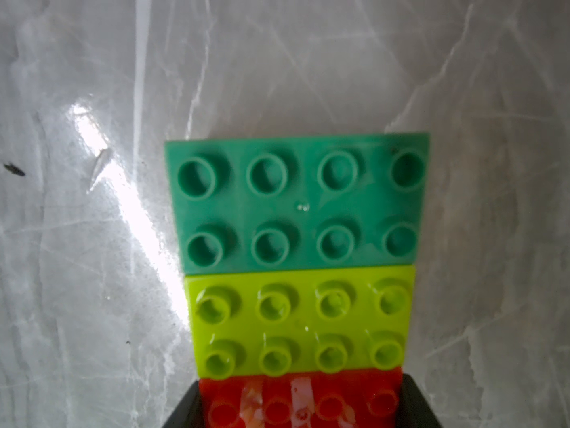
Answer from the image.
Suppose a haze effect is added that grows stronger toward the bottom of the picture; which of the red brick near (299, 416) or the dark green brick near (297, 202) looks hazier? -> the red brick
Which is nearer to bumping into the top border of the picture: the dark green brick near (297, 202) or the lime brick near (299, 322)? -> the dark green brick
